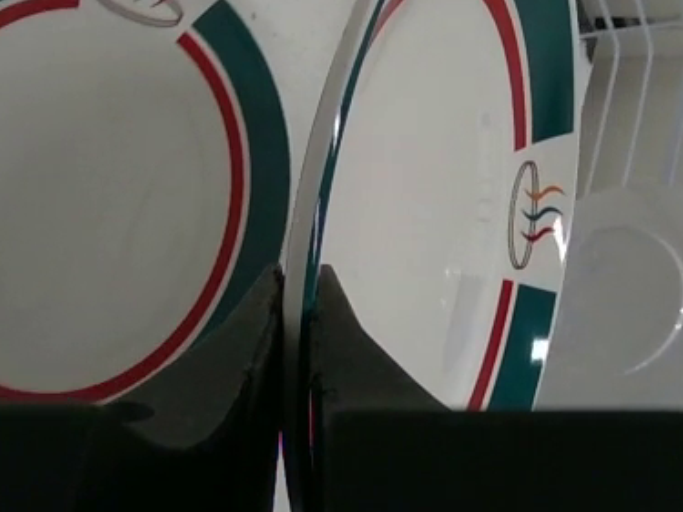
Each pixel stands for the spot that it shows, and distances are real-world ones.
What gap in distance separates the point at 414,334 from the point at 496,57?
0.301 feet

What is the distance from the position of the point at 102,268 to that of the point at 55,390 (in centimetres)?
5.1

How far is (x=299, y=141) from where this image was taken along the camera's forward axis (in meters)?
0.381

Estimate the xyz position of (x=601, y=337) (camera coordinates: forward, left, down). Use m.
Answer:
(0.508, -0.183, 0.057)

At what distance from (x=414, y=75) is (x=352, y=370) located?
122mm

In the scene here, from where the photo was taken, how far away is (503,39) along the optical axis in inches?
8.78

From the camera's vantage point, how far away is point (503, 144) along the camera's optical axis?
251 millimetres

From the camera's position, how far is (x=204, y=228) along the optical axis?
33.0 centimetres

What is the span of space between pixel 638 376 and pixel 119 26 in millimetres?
396

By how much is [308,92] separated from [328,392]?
313mm

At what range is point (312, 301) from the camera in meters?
0.119

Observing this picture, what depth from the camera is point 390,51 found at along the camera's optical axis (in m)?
0.179

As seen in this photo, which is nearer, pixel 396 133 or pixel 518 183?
pixel 396 133

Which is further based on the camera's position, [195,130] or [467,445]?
[195,130]

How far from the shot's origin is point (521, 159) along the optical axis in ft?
0.850

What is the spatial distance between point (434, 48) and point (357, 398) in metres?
0.140

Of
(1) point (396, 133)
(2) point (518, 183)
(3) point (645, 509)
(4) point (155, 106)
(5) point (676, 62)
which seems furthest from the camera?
(5) point (676, 62)

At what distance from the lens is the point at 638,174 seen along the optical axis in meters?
0.757

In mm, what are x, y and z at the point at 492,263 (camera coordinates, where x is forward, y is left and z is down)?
(261, -55, 2)

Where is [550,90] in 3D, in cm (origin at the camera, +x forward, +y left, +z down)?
(25.1, -7.4, -5.9)

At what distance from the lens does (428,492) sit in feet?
0.106

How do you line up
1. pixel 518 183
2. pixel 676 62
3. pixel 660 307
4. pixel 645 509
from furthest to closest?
pixel 676 62, pixel 660 307, pixel 518 183, pixel 645 509

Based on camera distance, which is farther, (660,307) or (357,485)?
(660,307)
